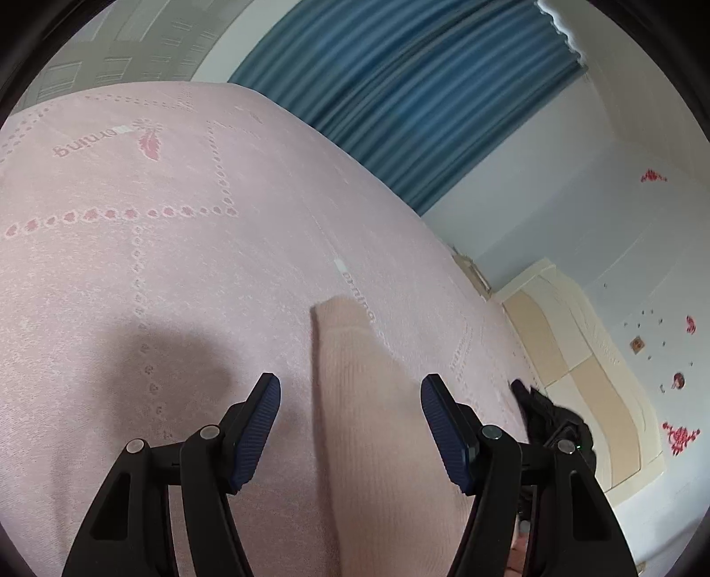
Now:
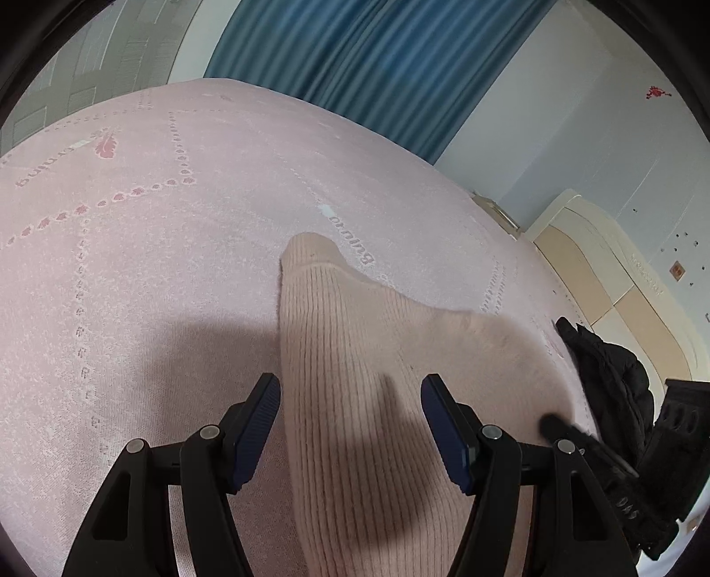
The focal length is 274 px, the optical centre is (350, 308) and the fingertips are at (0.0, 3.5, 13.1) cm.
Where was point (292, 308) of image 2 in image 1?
[330, 363]
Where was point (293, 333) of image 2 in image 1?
[331, 385]
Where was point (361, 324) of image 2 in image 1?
[380, 381]
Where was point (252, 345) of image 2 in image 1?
[293, 383]
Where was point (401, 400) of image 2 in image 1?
[398, 436]
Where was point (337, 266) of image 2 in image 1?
[362, 330]
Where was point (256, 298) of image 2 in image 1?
[295, 344]
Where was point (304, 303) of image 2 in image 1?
[341, 359]
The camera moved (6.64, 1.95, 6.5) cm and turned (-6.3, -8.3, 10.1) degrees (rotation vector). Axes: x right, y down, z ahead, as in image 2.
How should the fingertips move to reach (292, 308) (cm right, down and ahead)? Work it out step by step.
Match in image 1: (330, 363)
Lens distortion: small
Without the rotation = (330, 363) rotated by (6.3, 8.3, -10.1) degrees = (377, 332)
Parallax in x = 377 - 292 = 85 px
Pixels from centre = 377 - 350 = 27 px
Depth = (focal length * move right - pixels from centre * move ahead) / parallax = (274 * 6.64 - 27 * 6.5) / 85 = (1819.36 - 175.5) / 85 = 1643.86 / 85 = 19.3 cm
Right of the camera = (x - centre x) * depth / focal length = (292 - 350) * 19.3 / 274 = -4.1 cm
Down from the camera = (y - centre y) * depth / focal length = (308 - 308) * 19.3 / 274 = 0.0 cm
Offset = (right, down, depth) - fingertips = (-4.1, 0.0, 19.3) - (0.0, 3.5, 13.1) = (-4.1, -3.5, 6.2) cm
Between the fingers? no
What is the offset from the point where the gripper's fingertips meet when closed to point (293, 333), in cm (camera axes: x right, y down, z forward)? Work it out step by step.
Match in image 1: (331, 385)
Lens distortion: small
Without the rotation = (331, 385) rotated by (6.3, 8.3, -10.1) degrees = (381, 352)
Parallax in x = 381 - 293 = 88 px
Pixels from centre = 381 - 350 = 31 px
Depth = (focal length * move right - pixels from centre * move ahead) / parallax = (274 * 6.64 - 31 * 6.5) / 88 = (1819.36 - 201.5) / 88 = 1617.86 / 88 = 18.4 cm
Right of the camera ~ -4.0 cm
Down from the camera ~ 1.7 cm
Offset = (right, down, depth) - fingertips = (-4.0, 1.7, 18.4) - (0.0, 3.5, 13.1) = (-4.0, -1.8, 5.3) cm
Between the fingers? no
